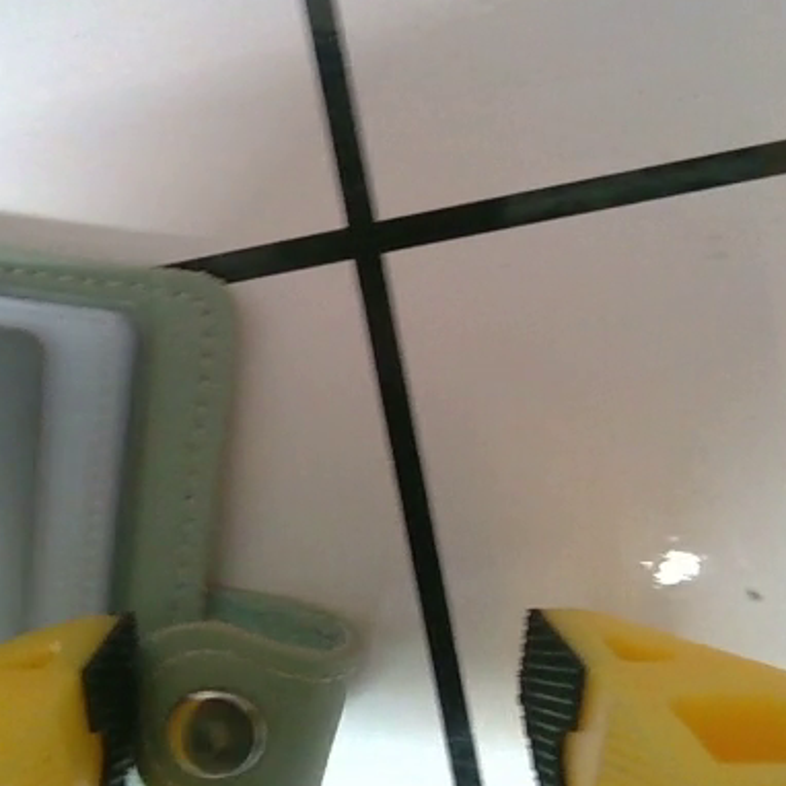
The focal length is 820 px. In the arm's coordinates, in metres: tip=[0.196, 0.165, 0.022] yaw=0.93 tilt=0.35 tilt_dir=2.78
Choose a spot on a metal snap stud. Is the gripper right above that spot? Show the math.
Metal snap stud: at (219, 729)
Where the gripper would land: (340, 597)
Error right in the picture ≈ -0.014 m
Error up in the picture ≈ -0.010 m
Picture right, in the arm's axes = (cos(yaw), sin(yaw)) = (cos(0.93), sin(0.93)) = (0.598, 0.802)
Picture up, in the arm's axes = (-sin(yaw), cos(yaw)) = (-0.802, 0.598)
Move = error right * picture right + error up * picture up = -0.014 * (0.598, 0.802) + (-0.010) * (-0.802, 0.598) = (0.000, -0.017) m
Goal = tip + move = (0.196, 0.165) + (0.000, -0.017) = (0.196, 0.148) m
Length of the move = sqrt(0.000^2 + (-0.017)^2) = 0.017 m
Lined up (within 0.02 m)? 0.017 < 0.02, so yes
